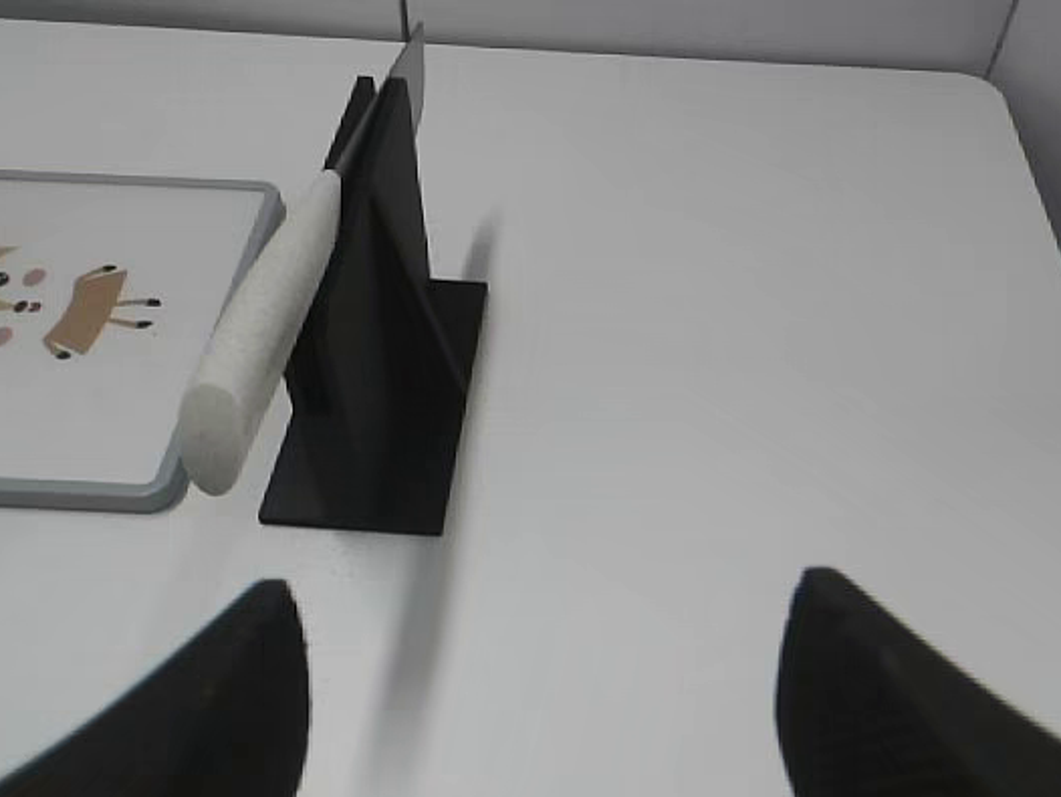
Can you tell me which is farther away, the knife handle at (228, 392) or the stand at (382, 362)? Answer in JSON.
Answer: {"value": "stand"}
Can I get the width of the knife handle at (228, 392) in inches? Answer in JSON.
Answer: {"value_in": 0.8}
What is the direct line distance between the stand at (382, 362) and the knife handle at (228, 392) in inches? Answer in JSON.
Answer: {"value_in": 6.1}
